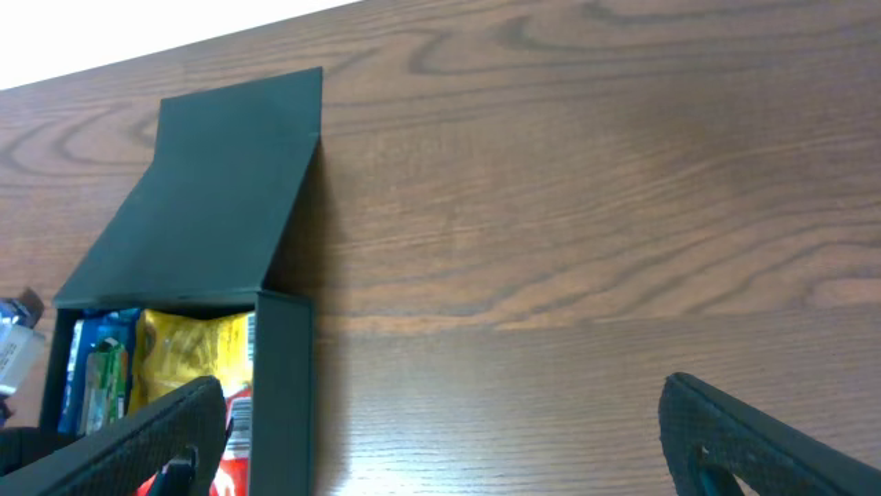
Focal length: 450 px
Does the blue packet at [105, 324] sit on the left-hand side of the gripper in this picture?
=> yes
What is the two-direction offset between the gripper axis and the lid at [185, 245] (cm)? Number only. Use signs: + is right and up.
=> -21.4, -8.5
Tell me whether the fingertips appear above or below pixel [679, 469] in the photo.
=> above
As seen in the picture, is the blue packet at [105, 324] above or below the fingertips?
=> above
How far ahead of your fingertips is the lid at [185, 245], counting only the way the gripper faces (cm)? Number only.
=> 26.7
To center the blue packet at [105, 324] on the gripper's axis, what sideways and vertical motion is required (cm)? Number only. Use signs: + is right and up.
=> -27.6, -14.1
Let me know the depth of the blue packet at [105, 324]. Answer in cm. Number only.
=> 36.7
